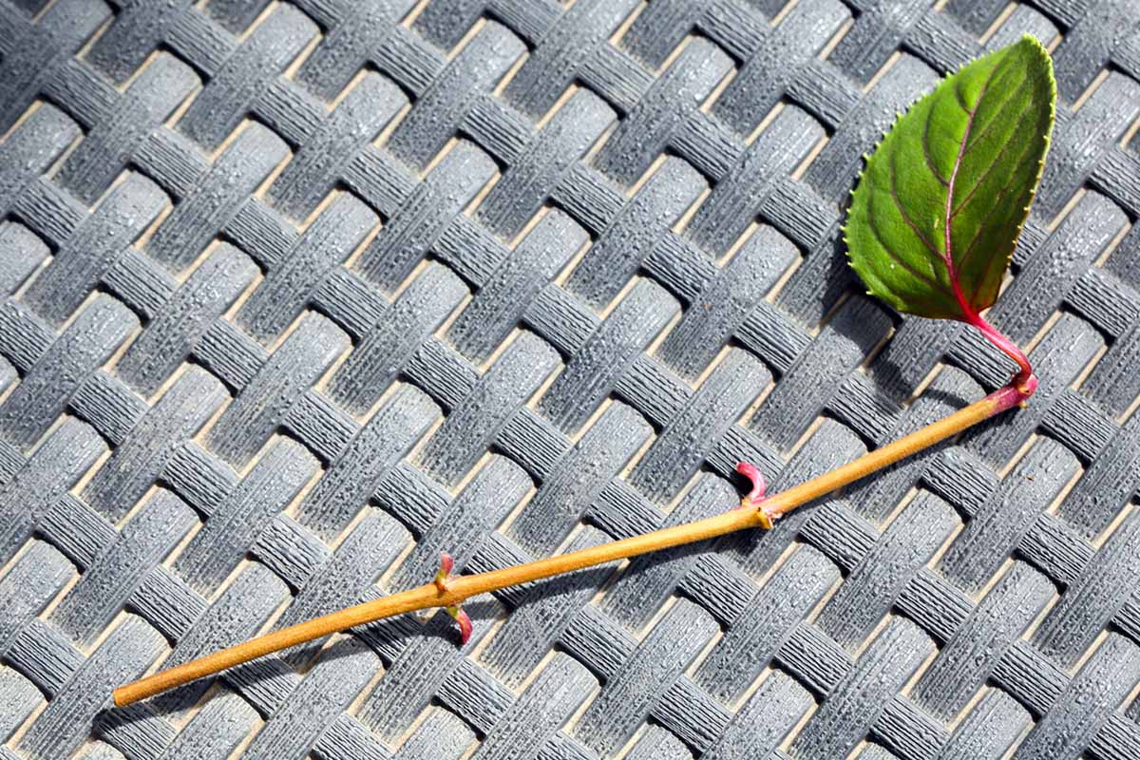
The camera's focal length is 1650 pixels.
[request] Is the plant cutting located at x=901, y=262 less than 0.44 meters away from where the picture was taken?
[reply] yes
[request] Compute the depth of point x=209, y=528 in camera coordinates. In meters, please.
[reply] 0.200 meters
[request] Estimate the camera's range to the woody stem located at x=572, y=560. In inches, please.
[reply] 7.7 inches
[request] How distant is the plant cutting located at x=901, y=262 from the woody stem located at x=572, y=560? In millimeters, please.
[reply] 53 millimeters
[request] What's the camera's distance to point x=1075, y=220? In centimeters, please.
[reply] 20.5 centimeters
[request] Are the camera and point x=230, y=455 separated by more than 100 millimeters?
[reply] yes
